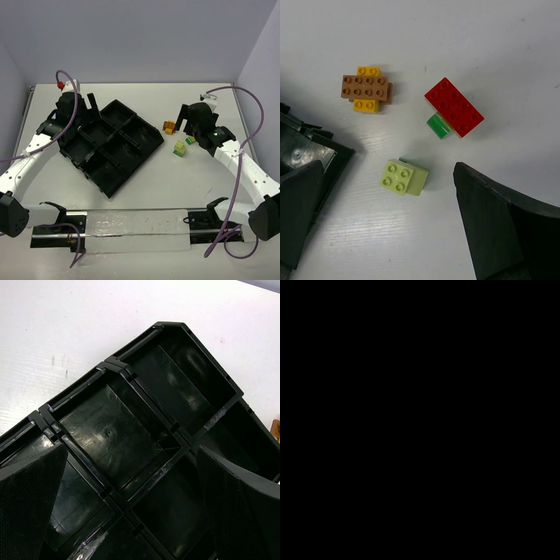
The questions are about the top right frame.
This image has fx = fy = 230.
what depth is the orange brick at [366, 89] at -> Looking through the camera, the orange brick at [366, 89] is about 30.9 centimetres away.
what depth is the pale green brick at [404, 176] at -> Looking through the camera, the pale green brick at [404, 176] is about 26.0 centimetres away.
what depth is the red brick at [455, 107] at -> Looking through the camera, the red brick at [455, 107] is about 24.7 centimetres away.
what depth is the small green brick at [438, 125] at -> Looking through the camera, the small green brick at [438, 125] is about 30.8 centimetres away.
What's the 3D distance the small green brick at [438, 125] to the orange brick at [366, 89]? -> A straight line from the small green brick at [438, 125] to the orange brick at [366, 89] would be 10.9 centimetres long.
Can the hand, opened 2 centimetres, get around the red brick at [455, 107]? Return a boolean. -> false
